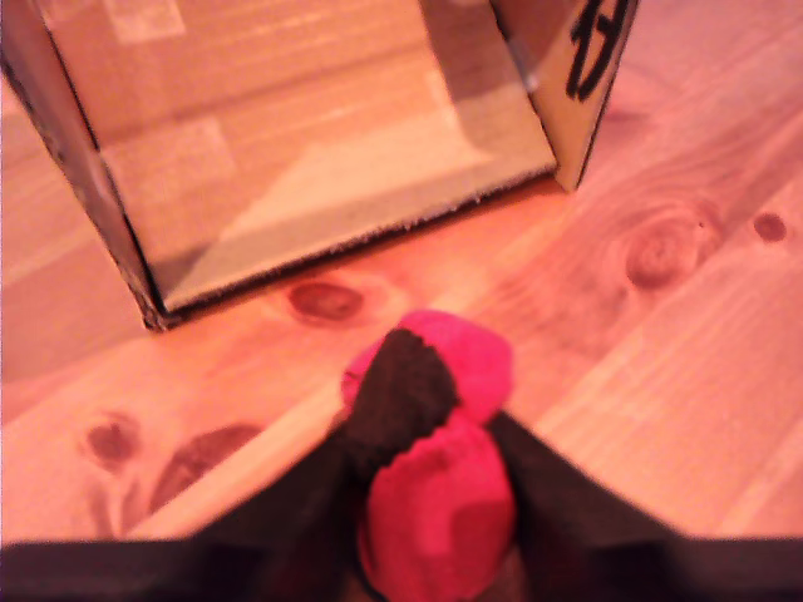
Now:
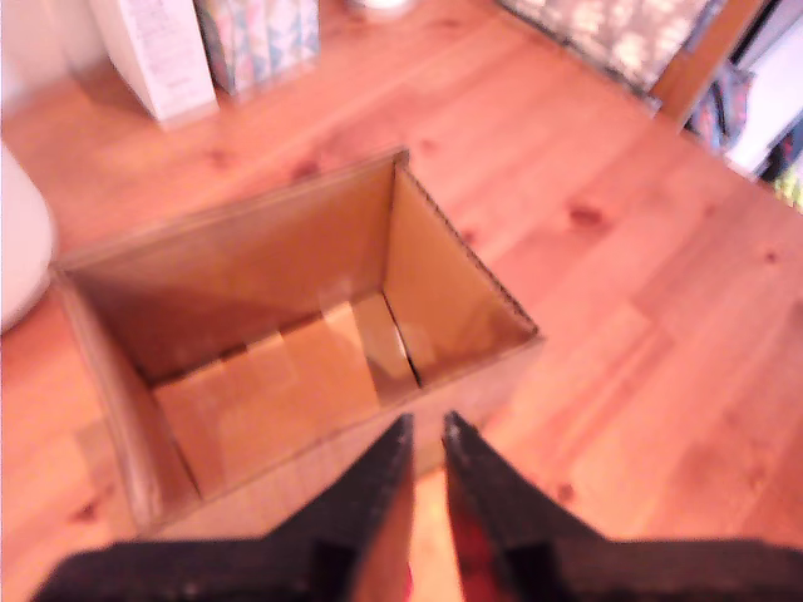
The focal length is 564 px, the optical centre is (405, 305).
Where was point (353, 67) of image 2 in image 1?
out of view
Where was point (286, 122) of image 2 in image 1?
out of view
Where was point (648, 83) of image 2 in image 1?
out of view
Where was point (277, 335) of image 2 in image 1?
out of view
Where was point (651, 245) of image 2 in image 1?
out of view
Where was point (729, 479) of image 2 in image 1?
out of view
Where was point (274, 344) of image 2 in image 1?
out of view
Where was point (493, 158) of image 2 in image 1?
out of view
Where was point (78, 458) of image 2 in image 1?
out of view
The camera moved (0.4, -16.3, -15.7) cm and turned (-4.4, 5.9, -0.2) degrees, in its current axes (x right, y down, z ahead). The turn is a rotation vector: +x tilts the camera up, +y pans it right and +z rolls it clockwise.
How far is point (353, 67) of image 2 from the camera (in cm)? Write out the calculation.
Same point in image 1: out of view, so can't triangulate
Depth ≈ 55.2 cm
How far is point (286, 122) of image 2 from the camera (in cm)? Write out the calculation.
Same point in image 1: out of view, so can't triangulate
Depth ≈ 50.6 cm
